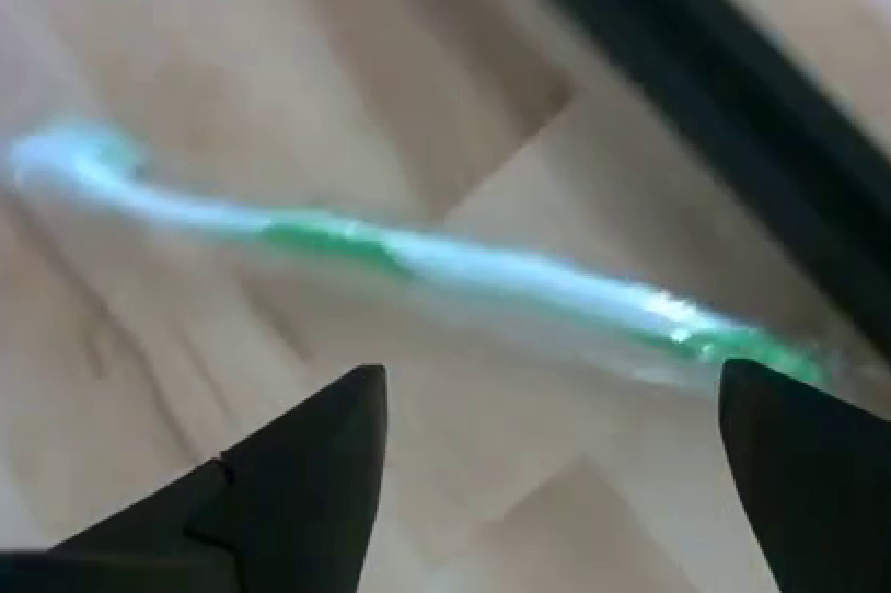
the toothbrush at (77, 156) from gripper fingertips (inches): 5
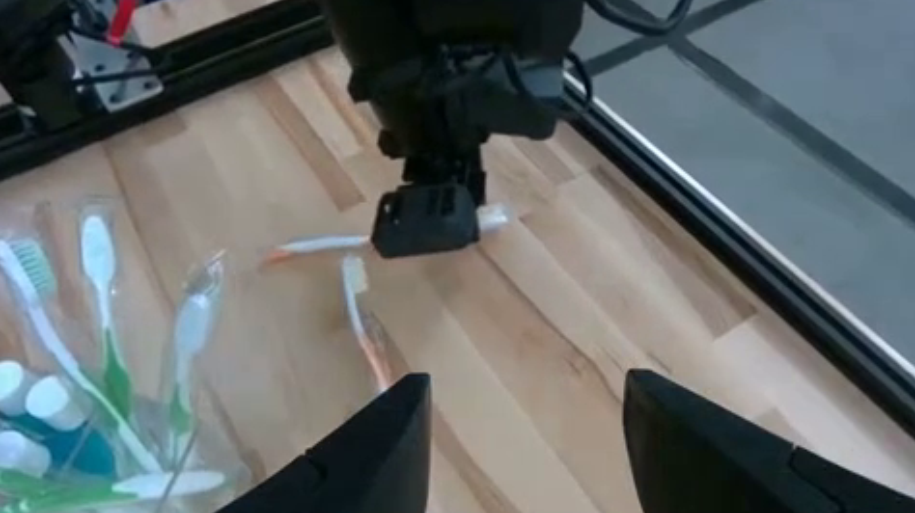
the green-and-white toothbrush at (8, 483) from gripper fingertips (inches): 12
